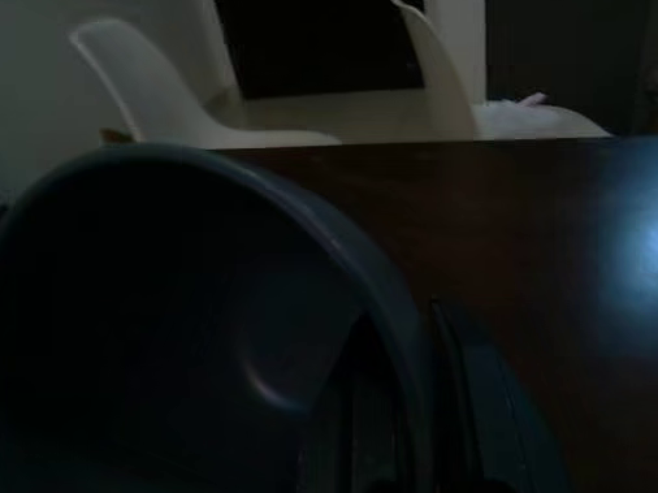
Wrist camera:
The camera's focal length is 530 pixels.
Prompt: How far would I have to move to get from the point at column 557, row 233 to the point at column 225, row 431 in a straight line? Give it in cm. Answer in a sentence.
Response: The estimated distance from the point at column 225, row 431 to the point at column 557, row 233 is 27.8 centimetres.

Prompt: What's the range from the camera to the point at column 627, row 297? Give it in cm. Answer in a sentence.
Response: The distance between the lens and the point at column 627, row 297 is 28.4 centimetres.

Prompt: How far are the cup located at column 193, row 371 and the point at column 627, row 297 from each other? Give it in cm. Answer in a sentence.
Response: Measured in 3D, the distance from the cup located at column 193, row 371 to the point at column 627, row 297 is 24.9 centimetres.

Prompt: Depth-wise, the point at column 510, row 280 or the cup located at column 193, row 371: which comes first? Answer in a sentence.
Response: Between the point at column 510, row 280 and the cup located at column 193, row 371, the one that comes first in depth is the cup located at column 193, row 371.

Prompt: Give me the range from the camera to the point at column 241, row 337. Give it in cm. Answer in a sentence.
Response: Seen from the camera, the point at column 241, row 337 lies at a depth of 13.8 centimetres.

